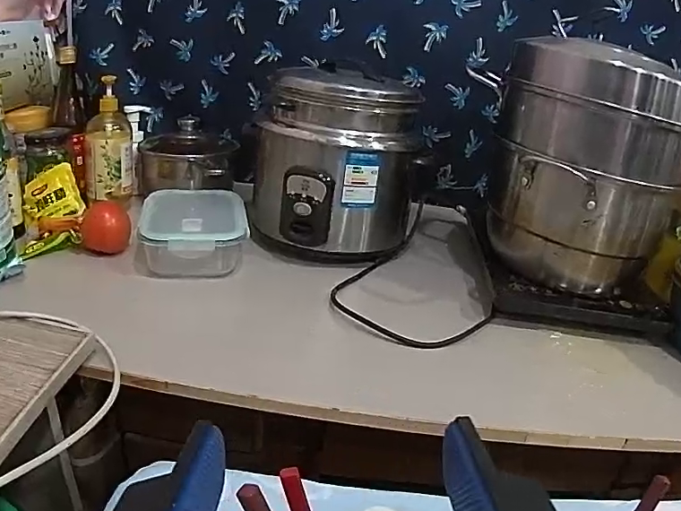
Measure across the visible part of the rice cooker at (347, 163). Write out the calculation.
Actual size: about 23.4 cm
Edges: (257, 157), (418, 168)
Apparent size = sqrt((418 - 257)^2 + (168 - 157)^2) = 161 px
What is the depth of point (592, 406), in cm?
55.5
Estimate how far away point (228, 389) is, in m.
0.53
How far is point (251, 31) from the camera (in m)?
0.94
